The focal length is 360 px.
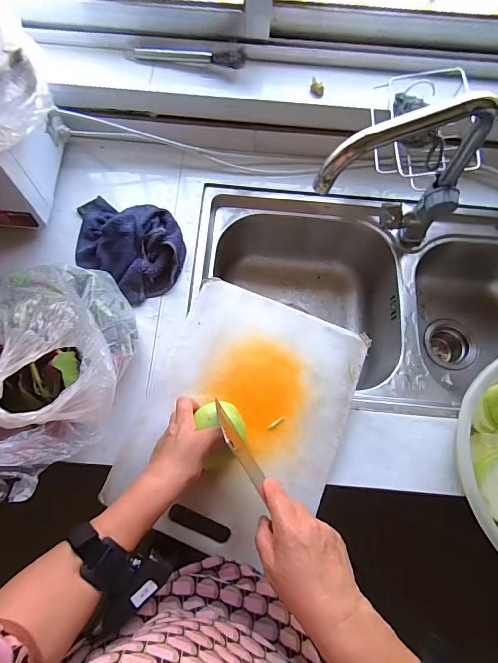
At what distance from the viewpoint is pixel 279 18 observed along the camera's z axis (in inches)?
23.43

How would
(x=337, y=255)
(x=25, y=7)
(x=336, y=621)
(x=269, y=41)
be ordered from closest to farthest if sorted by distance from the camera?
(x=336, y=621) < (x=25, y=7) < (x=269, y=41) < (x=337, y=255)

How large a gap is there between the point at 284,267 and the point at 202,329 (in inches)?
12.72

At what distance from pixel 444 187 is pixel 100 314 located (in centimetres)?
51.0

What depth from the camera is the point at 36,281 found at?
17.53 inches

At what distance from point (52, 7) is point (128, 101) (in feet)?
0.47

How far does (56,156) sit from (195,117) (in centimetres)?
25.2

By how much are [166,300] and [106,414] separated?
0.801 ft

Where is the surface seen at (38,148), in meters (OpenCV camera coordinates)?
(-0.330, -0.286, 0.556)

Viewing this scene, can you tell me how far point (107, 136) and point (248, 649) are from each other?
0.77m

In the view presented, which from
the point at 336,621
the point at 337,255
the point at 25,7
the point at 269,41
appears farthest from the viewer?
the point at 337,255

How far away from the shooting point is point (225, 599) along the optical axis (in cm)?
39.1

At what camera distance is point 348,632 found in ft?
0.96

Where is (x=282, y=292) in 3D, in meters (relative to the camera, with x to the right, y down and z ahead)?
(0.072, -0.086, 0.822)

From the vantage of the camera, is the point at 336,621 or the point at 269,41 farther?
the point at 269,41

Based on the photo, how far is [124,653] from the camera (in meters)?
0.24

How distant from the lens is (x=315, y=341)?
1.875ft

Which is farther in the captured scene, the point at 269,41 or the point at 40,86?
the point at 269,41

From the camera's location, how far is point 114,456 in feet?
1.64

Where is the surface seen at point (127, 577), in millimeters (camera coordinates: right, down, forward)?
(-115, 234, 338)

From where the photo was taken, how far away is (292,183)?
0.68 meters

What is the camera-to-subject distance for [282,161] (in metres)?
0.65
